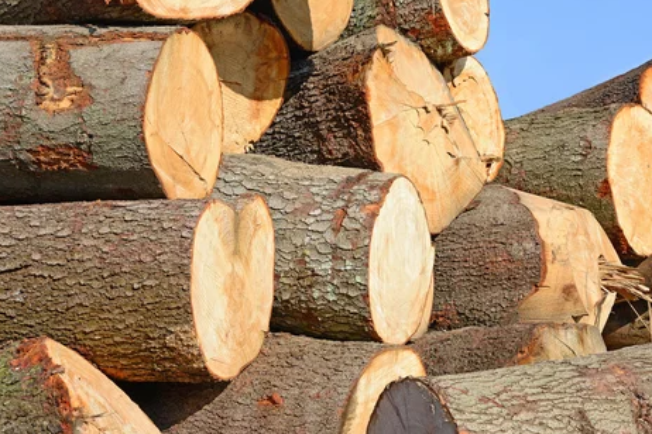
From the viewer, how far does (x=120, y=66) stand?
3354 mm

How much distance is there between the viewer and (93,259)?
3.13 metres

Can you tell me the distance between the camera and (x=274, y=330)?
3800mm

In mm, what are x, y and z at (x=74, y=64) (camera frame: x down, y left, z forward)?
(-480, 790, 3406)

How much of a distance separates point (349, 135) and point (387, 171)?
20 cm

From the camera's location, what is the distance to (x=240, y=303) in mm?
3378

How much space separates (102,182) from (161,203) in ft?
0.88

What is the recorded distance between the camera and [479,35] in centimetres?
496

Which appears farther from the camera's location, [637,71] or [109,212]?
[637,71]

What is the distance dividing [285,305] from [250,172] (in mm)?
519

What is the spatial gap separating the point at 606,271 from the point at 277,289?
157 cm

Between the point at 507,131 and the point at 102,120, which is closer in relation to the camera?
the point at 102,120

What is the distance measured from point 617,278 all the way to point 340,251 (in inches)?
58.3

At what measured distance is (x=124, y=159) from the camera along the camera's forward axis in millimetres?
3310

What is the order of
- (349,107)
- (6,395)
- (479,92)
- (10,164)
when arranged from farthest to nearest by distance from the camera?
1. (479,92)
2. (349,107)
3. (10,164)
4. (6,395)

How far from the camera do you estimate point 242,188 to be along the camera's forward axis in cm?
383

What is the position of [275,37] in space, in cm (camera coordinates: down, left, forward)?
(-74, 21, 450)

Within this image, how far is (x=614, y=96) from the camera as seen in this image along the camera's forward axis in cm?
544

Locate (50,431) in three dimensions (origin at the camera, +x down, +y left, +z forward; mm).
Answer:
(534, 684, 2690)

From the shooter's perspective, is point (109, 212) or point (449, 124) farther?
point (449, 124)

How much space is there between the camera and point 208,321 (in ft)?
10.4

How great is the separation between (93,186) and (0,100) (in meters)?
0.39

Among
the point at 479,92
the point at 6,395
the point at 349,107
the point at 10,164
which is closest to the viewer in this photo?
the point at 6,395
